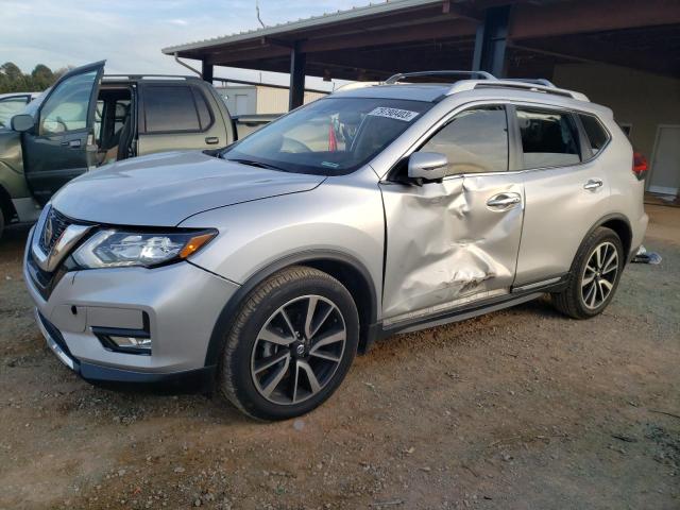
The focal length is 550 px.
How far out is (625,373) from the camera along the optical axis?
3773mm

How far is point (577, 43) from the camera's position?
11.3 m

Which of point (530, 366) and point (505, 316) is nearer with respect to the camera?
point (530, 366)

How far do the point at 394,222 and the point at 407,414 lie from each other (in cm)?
106

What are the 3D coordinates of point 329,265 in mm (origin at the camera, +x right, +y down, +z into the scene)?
(-53, 53, 2924)

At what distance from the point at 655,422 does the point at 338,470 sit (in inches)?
74.7

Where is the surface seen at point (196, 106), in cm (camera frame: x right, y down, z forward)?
(-162, -167, 623)

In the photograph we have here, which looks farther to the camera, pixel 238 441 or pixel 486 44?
pixel 486 44

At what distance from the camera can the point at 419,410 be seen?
122 inches

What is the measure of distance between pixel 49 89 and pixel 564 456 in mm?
6208

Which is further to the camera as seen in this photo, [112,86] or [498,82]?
[112,86]

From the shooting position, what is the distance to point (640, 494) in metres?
2.53

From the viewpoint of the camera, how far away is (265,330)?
8.83ft

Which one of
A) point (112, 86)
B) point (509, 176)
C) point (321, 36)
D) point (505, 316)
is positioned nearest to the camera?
point (509, 176)

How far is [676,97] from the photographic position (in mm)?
15227

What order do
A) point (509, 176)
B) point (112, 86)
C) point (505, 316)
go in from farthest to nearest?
point (112, 86), point (505, 316), point (509, 176)

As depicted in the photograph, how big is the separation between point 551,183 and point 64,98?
506 cm

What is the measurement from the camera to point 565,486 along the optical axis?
254 centimetres

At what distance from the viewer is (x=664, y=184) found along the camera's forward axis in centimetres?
1584

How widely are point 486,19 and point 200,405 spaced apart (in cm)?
883

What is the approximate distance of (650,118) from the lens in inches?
620

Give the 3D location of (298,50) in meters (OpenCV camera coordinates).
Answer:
(-1.12, -5.45, 14.79)

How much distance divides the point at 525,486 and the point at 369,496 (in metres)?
0.73
